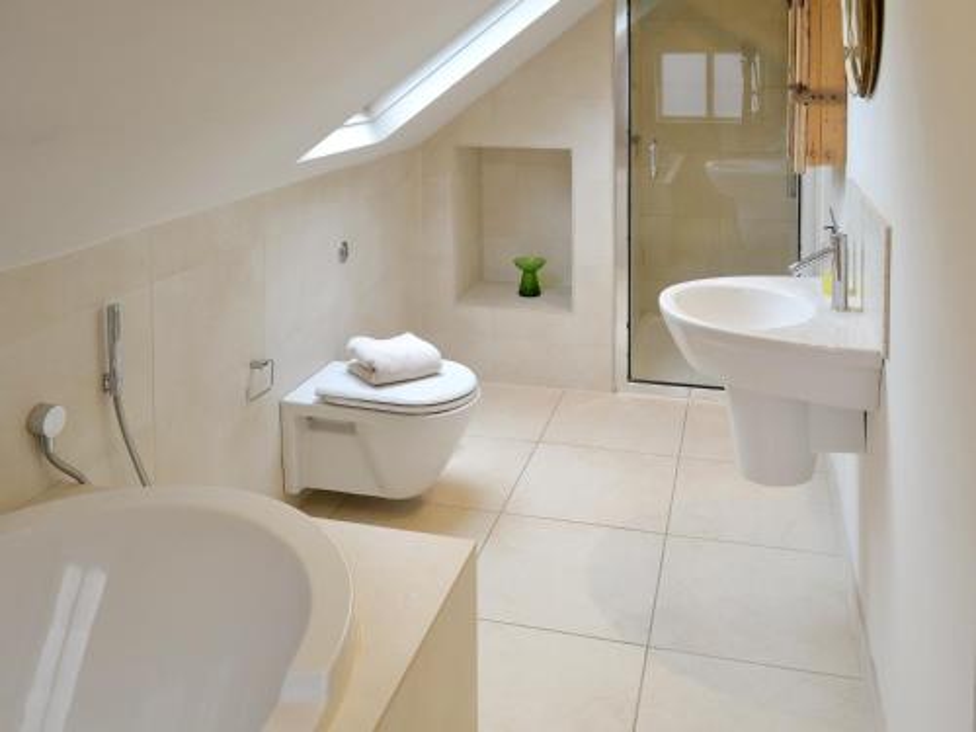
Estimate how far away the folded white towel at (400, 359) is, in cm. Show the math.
Endpoints: (348, 363), (442, 356)
Actual span ≈ 29.0 cm
Span in pixels = √((442 − 348)² + (363 − 356)²) = 94 px
Focal length ≈ 1120 px
Distance = focal length × actual span ÷ span in pixels = 1120 × 29.0 ÷ 94 = 345.5 cm
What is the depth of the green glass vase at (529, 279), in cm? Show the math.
Endpoints: (529, 256), (529, 298)
Actual span ≈ 18.3 cm
Span in pixels = 298 − 256 = 42 px
Distance = focal length × actual span ÷ span in pixels = 1120 × 18.3 ÷ 42 = 488.0 cm
